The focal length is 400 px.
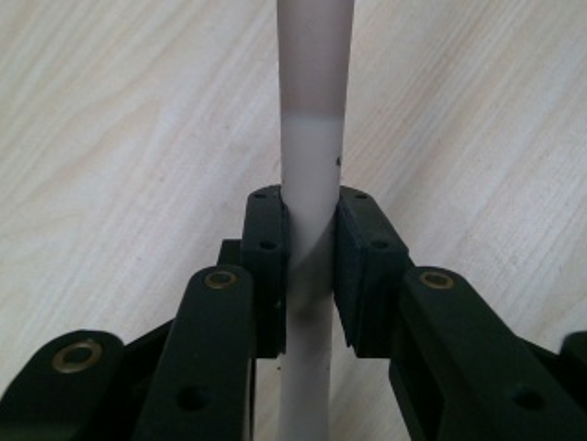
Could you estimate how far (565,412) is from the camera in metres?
0.049

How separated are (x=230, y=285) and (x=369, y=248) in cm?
2.8

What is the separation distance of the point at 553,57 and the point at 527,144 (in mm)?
37

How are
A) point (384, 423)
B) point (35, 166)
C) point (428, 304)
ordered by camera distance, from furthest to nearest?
point (35, 166) > point (384, 423) > point (428, 304)

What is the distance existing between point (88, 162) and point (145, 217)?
3.6 cm

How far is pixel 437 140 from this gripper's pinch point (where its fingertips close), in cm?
7.5

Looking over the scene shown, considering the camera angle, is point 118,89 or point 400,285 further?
point 118,89

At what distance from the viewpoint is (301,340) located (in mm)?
101

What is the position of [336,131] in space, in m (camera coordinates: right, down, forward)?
(0.009, -0.019, 0.087)

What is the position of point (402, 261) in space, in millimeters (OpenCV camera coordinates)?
(22, 8, 80)

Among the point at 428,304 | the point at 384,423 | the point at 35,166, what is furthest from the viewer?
the point at 35,166

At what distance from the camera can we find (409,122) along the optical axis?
0.157 m

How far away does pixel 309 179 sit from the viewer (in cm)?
9.0

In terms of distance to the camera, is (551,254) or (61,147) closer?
(551,254)

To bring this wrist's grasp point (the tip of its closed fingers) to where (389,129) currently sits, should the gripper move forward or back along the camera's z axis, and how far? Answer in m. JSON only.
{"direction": "forward", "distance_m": 0.045}

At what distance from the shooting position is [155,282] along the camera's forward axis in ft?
0.506

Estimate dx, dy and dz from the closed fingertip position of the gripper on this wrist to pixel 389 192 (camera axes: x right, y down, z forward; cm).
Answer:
(3.0, -1.7, 4.1)

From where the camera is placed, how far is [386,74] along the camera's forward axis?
0.161 meters

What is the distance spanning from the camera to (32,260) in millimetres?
159

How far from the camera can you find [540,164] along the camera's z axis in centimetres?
15.1

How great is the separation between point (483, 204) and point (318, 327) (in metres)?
0.087

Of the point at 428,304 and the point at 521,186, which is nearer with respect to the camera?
the point at 428,304

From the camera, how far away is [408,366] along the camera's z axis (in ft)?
0.252

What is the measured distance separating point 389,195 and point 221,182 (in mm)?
66

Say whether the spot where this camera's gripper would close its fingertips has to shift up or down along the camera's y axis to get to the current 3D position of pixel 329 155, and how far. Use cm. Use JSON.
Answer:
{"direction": "up", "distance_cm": 2.1}

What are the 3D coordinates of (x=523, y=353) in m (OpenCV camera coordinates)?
(0.033, 0.019, 0.058)

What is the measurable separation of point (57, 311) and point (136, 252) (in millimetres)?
40
